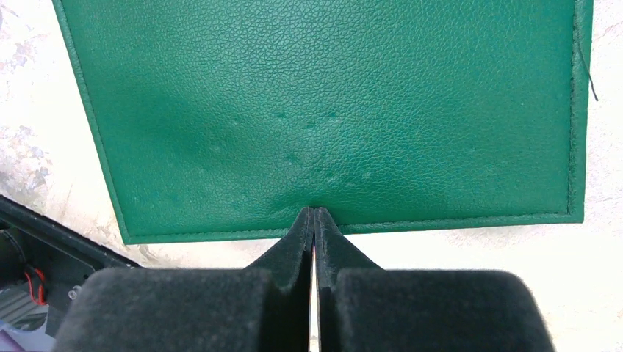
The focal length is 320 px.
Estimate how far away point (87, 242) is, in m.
0.30
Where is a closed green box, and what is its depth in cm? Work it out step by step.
Pixel: (330, 110)
Opposite edges: (89, 122), (586, 122)
Apparent span = 586 − 89 = 497 px
Actual span ≈ 22.2 cm
Depth = focal length × actual span / apparent span = 320 × 22.2 / 497 = 14.3 cm
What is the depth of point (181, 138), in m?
0.15
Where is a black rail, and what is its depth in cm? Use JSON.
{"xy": [45, 243], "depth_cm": 29.9}
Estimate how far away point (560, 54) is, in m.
0.12
